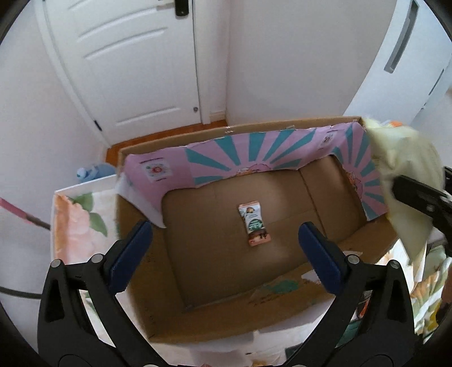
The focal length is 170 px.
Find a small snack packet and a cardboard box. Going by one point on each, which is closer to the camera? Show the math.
Small snack packet: at (254, 224), depth ≈ 20.6 cm
Cardboard box: at (283, 305), depth ≈ 9.9 cm
Depths: 9.9 < 20.6
Closer to the camera: cardboard box
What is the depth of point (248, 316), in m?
0.097
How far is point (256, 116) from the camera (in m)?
0.729
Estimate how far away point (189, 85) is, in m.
0.948
